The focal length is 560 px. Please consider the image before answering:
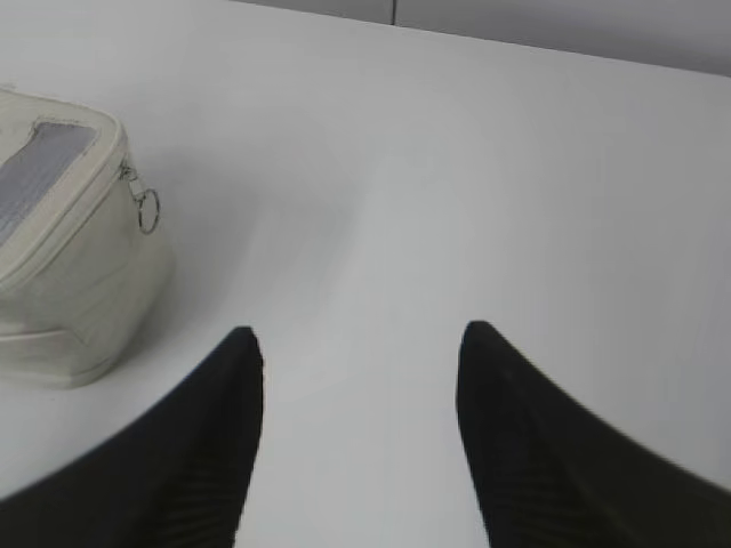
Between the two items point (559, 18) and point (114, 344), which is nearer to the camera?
point (114, 344)

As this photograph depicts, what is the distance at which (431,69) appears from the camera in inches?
22.08

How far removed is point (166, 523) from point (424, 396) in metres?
0.33

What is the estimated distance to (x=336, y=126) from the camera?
518 millimetres

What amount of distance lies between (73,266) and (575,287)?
0.34 m

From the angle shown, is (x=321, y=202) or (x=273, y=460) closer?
(x=273, y=460)

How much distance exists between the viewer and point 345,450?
364 millimetres

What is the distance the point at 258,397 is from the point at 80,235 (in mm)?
242

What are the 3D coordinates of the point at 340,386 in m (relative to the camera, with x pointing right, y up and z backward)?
(-0.019, -0.092, -0.386)

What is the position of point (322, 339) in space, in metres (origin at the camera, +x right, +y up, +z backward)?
(-0.033, -0.063, -0.405)

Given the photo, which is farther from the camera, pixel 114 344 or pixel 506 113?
pixel 506 113

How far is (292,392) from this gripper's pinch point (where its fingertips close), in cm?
27.7

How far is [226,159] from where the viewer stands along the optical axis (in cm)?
49.6

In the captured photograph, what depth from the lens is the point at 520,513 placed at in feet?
0.28

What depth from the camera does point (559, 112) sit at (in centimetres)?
52.8

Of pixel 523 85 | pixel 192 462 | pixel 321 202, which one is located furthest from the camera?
pixel 523 85

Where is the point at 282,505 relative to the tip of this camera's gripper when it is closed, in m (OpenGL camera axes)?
(-0.051, -0.129, -0.226)

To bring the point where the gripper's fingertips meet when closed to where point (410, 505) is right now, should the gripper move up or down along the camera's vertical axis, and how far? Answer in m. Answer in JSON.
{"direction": "down", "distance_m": 0.130}

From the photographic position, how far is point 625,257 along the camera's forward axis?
0.44 m

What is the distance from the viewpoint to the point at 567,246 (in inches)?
17.65

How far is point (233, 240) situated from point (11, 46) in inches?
13.83

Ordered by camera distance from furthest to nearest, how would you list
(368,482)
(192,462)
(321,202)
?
1. (321,202)
2. (368,482)
3. (192,462)

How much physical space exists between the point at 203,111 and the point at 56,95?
0.14 metres

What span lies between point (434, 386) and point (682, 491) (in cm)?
32.9

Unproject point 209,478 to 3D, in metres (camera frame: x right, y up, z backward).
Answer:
(-0.023, -0.033, -0.083)

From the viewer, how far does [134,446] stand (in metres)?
0.07

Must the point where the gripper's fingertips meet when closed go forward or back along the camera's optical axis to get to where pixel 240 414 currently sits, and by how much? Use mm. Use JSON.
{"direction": "back", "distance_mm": 21}
